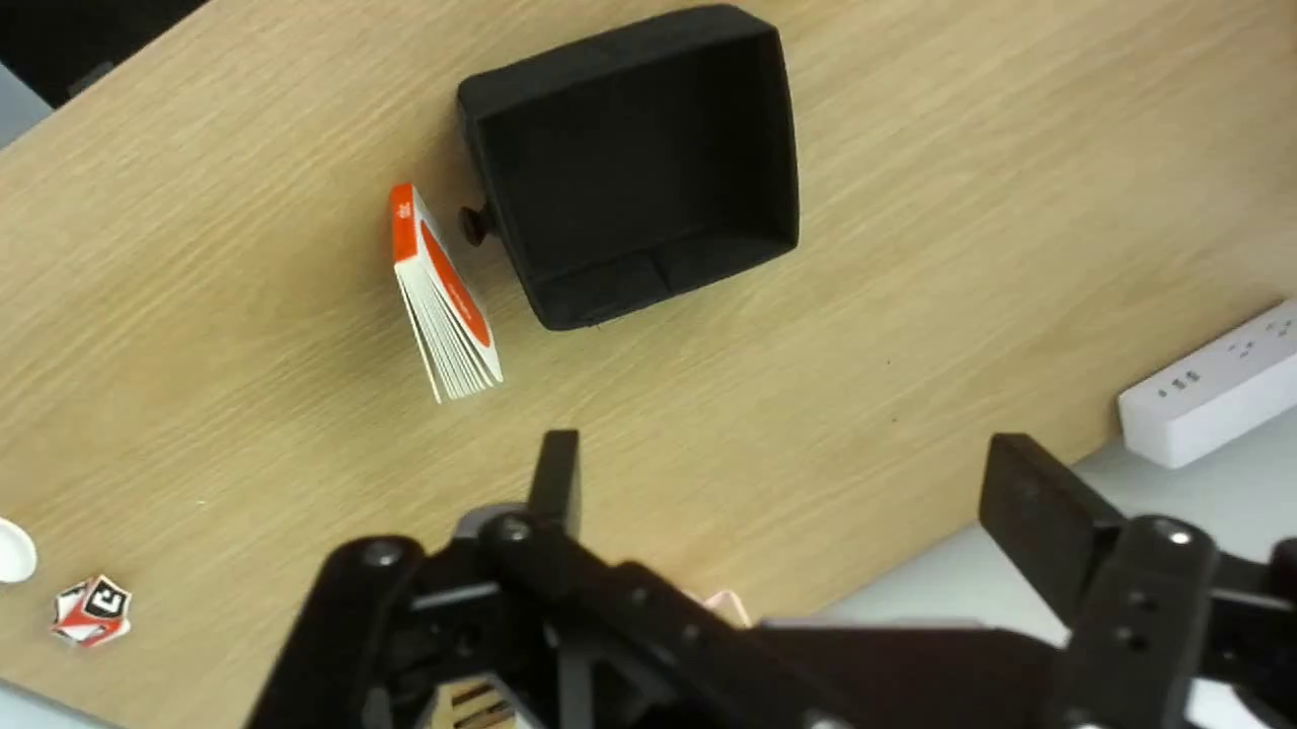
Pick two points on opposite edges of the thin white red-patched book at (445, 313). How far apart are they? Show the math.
Physical size ~ 12.4 cm
Edges: (403, 184), (472, 393)
Size in the image = sqrt((472 - 403)**2 + (393 - 184)**2) = 220 px
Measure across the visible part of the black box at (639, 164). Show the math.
Physical size ~ 17.4 cm
Edges: (485, 215), (790, 116)
Size in the image = sqrt((790 - 485)**2 + (215 - 116)**2) = 321 px
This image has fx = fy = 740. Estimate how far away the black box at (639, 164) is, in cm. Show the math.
Distance from the camera = focal length * physical size / size in the image = 740 * 17.4 / 321 = 40.1 cm
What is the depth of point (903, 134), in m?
0.500
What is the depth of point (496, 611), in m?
0.113
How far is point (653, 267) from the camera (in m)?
0.462
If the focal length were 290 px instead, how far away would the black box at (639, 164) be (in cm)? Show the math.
Distance from the camera = focal length * physical size / size in the image = 290 * 17.4 / 321 = 15.7 cm
